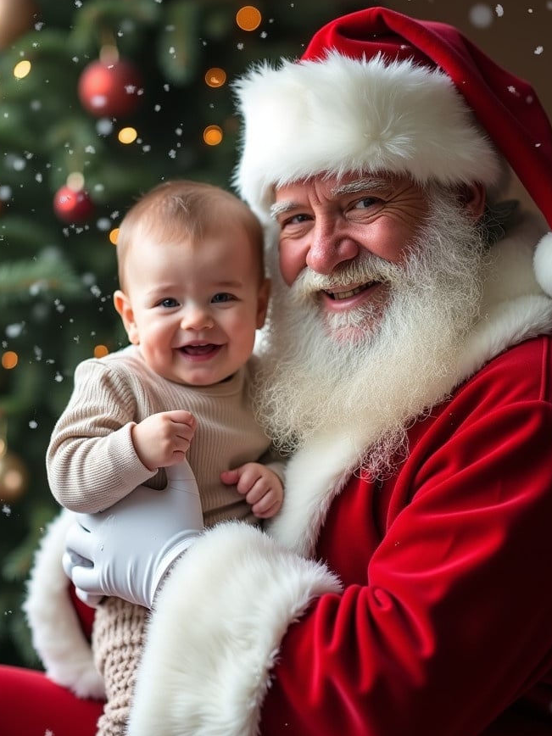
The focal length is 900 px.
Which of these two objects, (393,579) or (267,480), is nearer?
(393,579)

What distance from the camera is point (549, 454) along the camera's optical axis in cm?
139

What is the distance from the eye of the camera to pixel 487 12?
286 centimetres

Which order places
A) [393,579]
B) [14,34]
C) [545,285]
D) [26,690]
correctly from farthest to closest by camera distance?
[14,34] > [26,690] > [545,285] > [393,579]

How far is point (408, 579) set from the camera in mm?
1335

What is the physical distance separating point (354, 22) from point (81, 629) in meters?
1.40

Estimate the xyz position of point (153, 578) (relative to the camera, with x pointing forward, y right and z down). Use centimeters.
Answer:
(154, -21, 36)

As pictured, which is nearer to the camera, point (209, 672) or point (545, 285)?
point (209, 672)

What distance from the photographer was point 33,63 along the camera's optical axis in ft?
8.95

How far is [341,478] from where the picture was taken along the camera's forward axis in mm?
1653

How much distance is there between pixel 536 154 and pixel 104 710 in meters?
1.31

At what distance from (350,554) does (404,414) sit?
274 mm

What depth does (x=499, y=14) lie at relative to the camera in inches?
112

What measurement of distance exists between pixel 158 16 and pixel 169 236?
1.14 metres

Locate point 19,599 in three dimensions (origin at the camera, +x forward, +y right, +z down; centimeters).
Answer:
(298, -85, 77)

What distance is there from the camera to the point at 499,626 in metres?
1.30

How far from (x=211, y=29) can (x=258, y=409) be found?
4.15ft

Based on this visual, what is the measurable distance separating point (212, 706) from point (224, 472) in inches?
19.9

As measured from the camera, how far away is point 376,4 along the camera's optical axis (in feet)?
8.79

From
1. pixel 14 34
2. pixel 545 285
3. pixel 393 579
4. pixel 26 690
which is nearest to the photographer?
pixel 393 579

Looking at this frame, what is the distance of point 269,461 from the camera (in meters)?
1.91

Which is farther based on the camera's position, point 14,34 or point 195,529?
point 14,34

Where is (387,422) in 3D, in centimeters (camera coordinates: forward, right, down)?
(167, 21, 10)
